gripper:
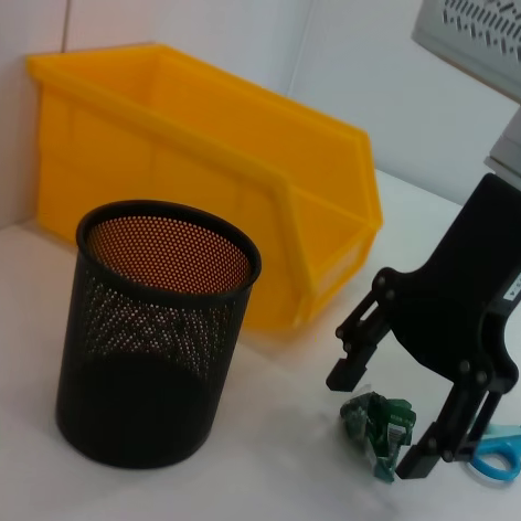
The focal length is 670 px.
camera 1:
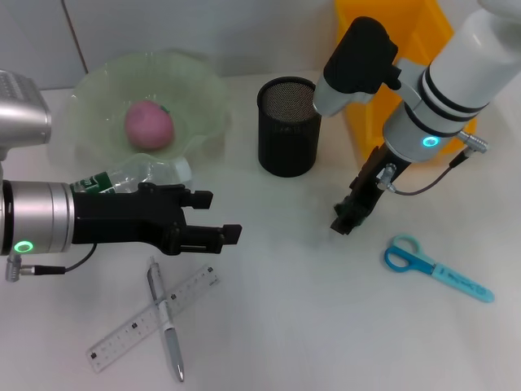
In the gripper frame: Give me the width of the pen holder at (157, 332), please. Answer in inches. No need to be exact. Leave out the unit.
3
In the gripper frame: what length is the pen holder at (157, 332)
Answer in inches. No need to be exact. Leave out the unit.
5
